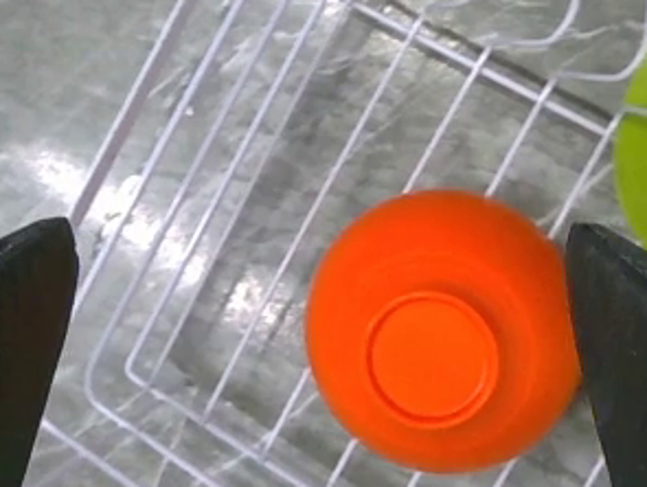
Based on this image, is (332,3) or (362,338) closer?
(362,338)

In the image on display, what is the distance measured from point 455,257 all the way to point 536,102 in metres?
0.081

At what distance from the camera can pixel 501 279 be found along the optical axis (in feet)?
1.022

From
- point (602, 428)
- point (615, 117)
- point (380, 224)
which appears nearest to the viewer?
point (602, 428)

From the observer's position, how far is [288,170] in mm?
396

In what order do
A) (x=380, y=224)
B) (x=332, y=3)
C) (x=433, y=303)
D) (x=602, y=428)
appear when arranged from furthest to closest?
(x=332, y=3) > (x=380, y=224) > (x=433, y=303) > (x=602, y=428)

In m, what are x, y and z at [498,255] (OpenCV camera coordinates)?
(0.064, 0.004, 0.317)

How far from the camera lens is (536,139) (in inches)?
14.49

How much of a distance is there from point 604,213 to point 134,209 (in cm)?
21.5

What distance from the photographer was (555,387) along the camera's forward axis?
32.0 cm

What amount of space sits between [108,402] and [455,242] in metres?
0.201

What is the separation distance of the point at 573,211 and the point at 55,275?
0.885 feet

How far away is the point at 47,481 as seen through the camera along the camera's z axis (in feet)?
1.434

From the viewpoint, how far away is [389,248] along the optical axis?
32.4 cm

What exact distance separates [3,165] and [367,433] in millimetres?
230

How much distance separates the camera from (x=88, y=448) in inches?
17.00

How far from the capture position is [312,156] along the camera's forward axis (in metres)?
0.393

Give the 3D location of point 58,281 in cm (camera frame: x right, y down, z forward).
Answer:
(-4.4, 0.6, 14.5)

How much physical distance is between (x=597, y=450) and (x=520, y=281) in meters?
0.104

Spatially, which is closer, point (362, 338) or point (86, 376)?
point (362, 338)

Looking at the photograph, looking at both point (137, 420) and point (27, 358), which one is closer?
point (27, 358)

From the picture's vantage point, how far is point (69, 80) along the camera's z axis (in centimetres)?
42.0

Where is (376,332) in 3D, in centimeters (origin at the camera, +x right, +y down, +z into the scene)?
(1.9, 3.1, 31.2)
